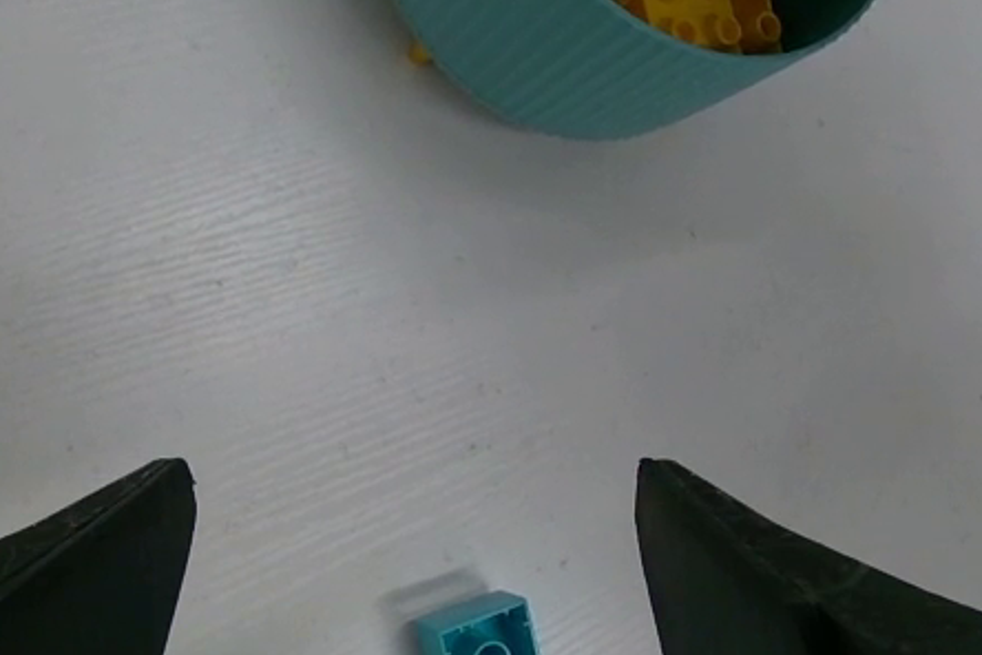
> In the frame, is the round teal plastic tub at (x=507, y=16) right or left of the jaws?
right
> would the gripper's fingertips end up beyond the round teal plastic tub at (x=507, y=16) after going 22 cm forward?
yes
